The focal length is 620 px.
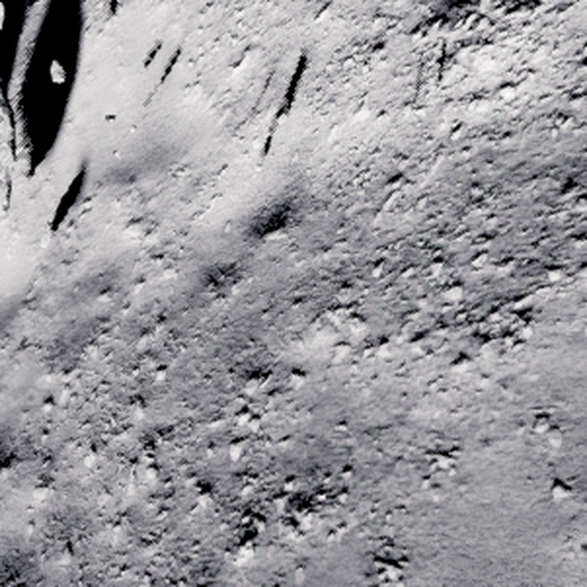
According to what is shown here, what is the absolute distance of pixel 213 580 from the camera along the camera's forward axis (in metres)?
2.26

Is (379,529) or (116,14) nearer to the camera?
(379,529)

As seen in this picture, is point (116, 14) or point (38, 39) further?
point (38, 39)

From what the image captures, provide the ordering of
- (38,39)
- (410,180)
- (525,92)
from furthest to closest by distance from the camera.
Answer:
(38,39), (410,180), (525,92)

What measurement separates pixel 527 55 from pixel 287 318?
1414 mm

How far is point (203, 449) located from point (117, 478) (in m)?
0.55

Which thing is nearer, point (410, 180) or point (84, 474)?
point (410, 180)

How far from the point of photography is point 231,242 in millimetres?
3266

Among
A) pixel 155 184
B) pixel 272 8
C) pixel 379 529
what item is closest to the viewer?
pixel 379 529

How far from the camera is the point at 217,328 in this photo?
2995mm

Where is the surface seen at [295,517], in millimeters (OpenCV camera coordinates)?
(13, 796, 2150)

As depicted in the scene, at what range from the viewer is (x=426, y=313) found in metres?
2.21

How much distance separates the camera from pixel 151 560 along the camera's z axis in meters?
2.53

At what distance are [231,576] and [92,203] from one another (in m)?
2.83

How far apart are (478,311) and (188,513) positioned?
141cm

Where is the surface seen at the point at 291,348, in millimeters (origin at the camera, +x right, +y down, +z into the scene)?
(6, 235, 2593)

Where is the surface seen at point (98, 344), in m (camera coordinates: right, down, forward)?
(-1.04, 0.30, 3.64)

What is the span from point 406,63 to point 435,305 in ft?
4.07

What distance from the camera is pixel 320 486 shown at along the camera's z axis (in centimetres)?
214

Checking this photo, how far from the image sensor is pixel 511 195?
7.25 feet

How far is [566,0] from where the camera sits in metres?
2.39

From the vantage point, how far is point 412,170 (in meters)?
2.63

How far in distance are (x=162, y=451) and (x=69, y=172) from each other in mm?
2561
